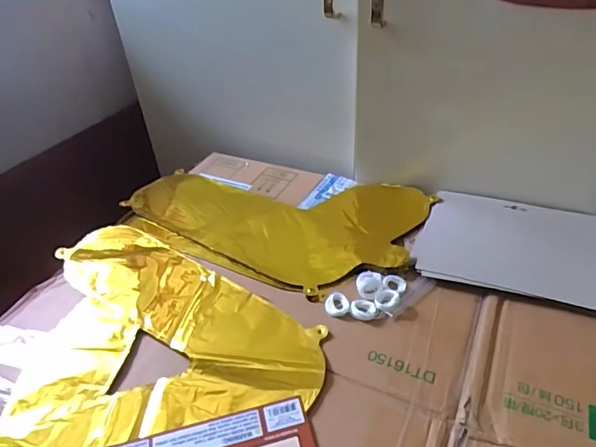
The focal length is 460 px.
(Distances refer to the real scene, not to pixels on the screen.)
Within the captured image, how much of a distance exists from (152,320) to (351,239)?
25.3 centimetres

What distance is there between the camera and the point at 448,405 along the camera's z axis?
15.96 inches

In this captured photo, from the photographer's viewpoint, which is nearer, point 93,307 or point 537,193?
point 93,307

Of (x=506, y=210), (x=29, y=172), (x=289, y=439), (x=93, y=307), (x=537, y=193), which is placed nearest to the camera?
(x=289, y=439)

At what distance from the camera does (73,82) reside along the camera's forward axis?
1071 mm

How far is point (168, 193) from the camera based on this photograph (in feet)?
2.354

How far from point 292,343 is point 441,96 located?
1.607 ft

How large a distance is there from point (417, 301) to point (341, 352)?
106 mm

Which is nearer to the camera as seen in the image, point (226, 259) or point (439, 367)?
point (439, 367)

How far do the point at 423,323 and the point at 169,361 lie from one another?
0.259 m

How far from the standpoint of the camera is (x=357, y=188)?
70.2 cm

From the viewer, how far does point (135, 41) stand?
87.8 centimetres

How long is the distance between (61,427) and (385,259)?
0.367 m

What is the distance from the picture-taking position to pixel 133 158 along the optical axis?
1250mm

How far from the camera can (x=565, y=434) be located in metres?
0.379

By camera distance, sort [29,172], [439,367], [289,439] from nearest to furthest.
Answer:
[289,439] < [439,367] < [29,172]

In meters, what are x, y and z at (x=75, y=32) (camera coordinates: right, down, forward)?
(-0.484, -0.415, 1.002)

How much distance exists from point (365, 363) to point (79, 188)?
0.907 m

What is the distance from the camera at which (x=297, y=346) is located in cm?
46.0

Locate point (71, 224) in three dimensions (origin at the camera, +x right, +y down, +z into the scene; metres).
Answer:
(-0.539, 0.002, 1.097)

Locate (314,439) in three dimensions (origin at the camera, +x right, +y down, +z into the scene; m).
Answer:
(0.014, 0.179, 0.384)

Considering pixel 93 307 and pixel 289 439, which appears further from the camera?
pixel 93 307

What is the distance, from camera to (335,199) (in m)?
0.680
